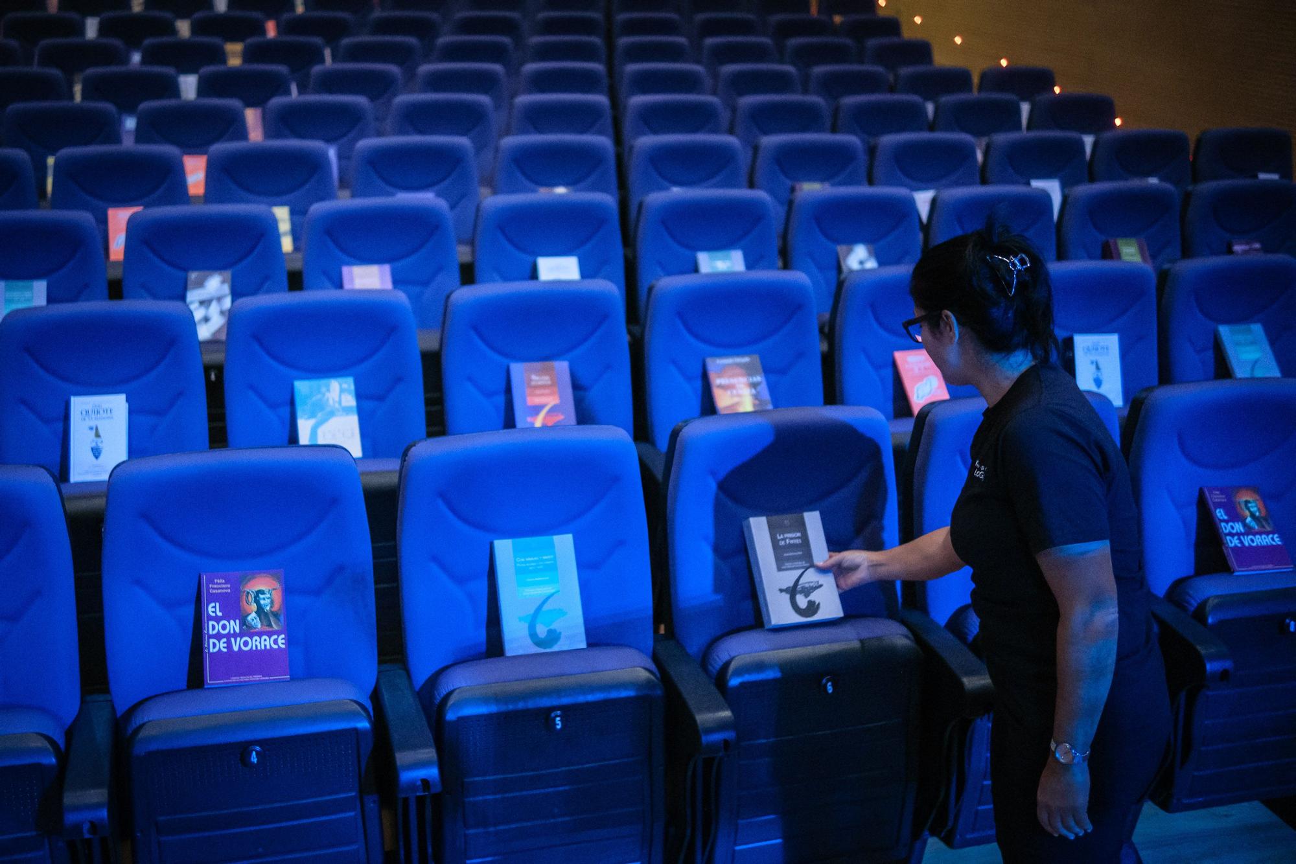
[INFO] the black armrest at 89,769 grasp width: 0.07 m.
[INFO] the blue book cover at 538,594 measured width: 0.15 m.
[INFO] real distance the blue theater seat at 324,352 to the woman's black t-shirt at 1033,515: 1.93 m.
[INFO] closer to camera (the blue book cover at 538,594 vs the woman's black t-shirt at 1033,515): The woman's black t-shirt.
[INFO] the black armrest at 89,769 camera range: 2.62 m.
